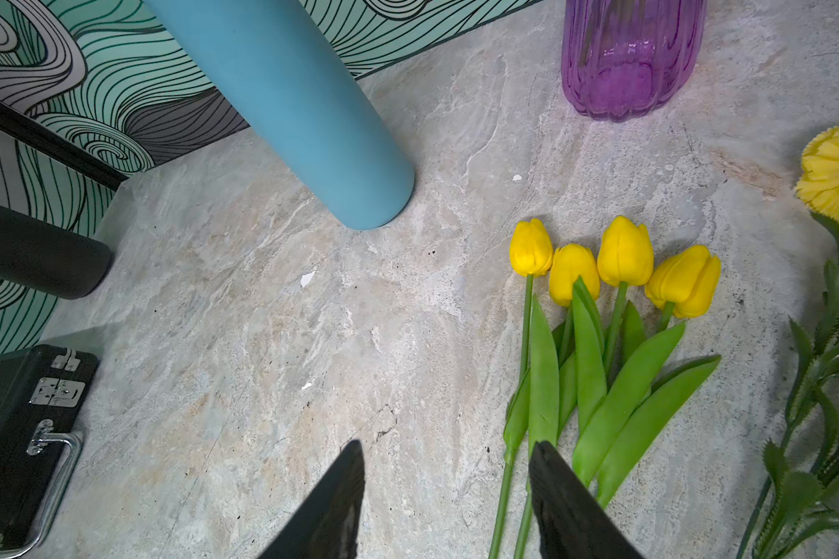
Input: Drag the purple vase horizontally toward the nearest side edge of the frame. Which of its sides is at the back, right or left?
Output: Left.
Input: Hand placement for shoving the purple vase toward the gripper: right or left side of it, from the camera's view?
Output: Right.
